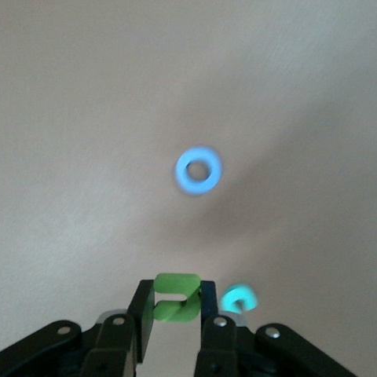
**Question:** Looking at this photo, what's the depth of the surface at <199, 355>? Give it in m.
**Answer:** Looks like 0.093 m.

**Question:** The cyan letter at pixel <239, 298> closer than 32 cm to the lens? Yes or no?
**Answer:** Yes

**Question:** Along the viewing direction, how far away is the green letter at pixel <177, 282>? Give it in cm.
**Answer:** I'd say 15.0 cm.

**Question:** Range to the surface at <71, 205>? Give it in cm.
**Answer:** Depth: 21.7 cm.

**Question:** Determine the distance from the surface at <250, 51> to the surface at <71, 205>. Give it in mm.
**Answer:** It comes to 164 mm.

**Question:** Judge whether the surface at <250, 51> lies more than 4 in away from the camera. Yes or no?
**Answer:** Yes

